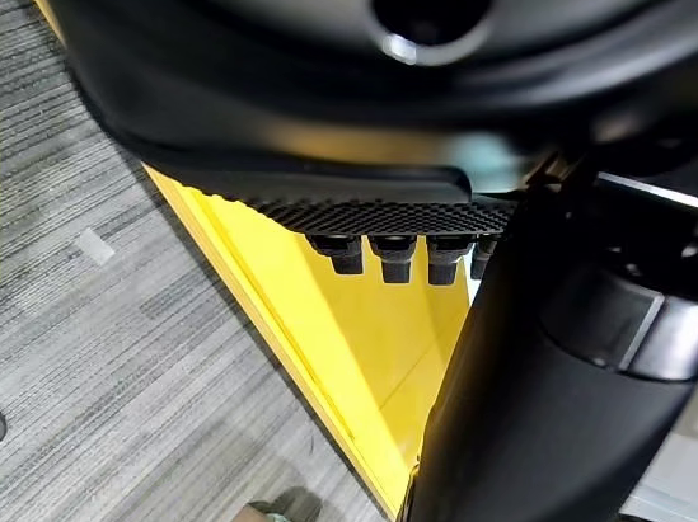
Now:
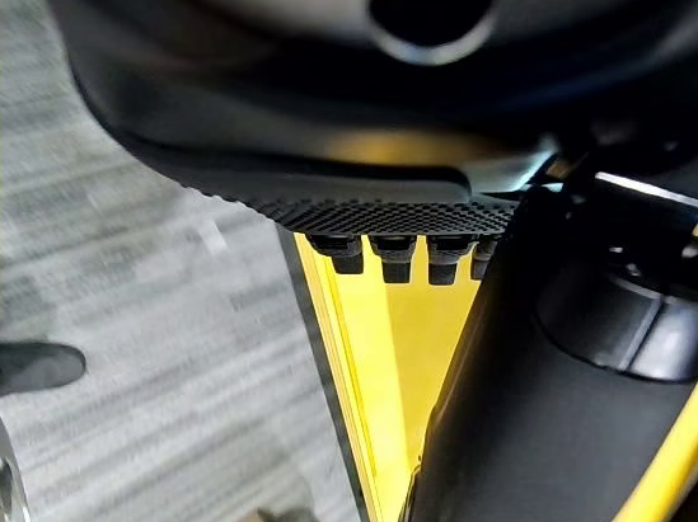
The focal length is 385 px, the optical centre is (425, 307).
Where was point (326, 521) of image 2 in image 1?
[322, 492]
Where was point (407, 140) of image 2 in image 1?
on the gripper
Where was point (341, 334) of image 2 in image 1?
[270, 312]
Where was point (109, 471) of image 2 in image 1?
[77, 516]
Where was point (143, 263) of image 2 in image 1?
[26, 296]
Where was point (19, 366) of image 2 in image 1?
out of view
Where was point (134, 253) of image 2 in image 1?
[11, 287]
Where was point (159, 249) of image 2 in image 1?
[39, 276]
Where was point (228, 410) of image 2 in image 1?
[182, 421]
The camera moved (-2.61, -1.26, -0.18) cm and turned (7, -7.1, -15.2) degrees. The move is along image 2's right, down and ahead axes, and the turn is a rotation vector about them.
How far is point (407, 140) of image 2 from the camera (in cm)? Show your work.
Match in image 1: it moves with the camera, so can't triangulate
Depth by eye: about 5.0 cm
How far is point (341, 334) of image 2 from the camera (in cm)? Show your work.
Match in image 1: (270, 312)
Lens distortion: small
Corrected for the turn = (270, 312) rotated by (-7, 7.1, 15.2) degrees = (320, 324)
Parallax in x = 320 - 341 = -21 px
Pixels from centre = 320 - 425 = -105 px
Depth = (focal length * move right - pixels from centre * move ahead) / parallax = (385 * (-2.61) - (-105) * (-0.18)) / (-21) = (-1004.85 - 18.9) / (-21) = -1023.75 / (-21) = 48.8 cm
